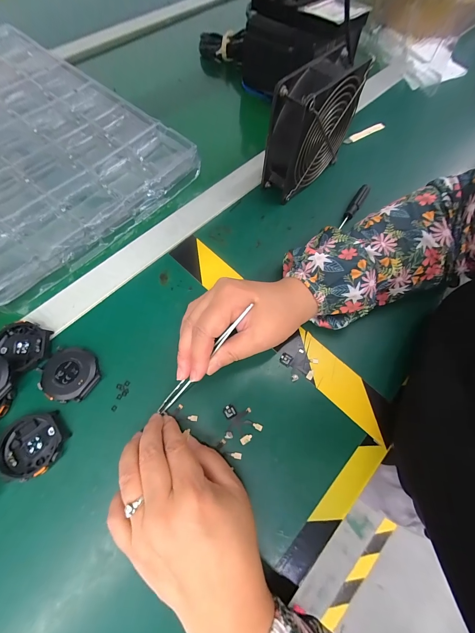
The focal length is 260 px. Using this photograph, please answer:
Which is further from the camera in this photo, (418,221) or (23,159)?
(23,159)

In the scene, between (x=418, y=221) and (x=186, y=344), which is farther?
(x=418, y=221)

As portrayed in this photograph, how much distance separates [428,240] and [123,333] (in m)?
0.311

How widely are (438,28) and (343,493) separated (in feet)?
3.090

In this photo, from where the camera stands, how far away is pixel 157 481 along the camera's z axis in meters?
0.177

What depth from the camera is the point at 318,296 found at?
232mm

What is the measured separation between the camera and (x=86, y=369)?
24.6 centimetres

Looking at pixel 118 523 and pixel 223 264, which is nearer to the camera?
pixel 118 523

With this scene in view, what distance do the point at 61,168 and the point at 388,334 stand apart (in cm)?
48.1

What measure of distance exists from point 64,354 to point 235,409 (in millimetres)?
172

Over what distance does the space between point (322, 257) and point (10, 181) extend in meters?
0.402

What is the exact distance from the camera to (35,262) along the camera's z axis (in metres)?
0.279

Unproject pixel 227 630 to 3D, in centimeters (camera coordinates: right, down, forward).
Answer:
(-0.6, 18.6, 15.3)

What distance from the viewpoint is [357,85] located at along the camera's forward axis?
0.282 m

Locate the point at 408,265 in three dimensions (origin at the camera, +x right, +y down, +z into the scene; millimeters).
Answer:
(163, -49, 248)

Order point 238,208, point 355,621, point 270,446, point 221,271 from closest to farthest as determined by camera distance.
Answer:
point 270,446
point 221,271
point 238,208
point 355,621

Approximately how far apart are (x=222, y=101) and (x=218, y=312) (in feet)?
1.898

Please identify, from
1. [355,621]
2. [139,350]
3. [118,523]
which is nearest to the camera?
[118,523]

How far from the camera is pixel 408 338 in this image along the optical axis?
0.922 feet

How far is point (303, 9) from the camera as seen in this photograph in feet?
1.218

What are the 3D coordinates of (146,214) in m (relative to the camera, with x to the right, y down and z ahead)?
(-0.118, -0.131, 0.334)

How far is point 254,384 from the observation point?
253 mm

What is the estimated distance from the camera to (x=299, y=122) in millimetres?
258
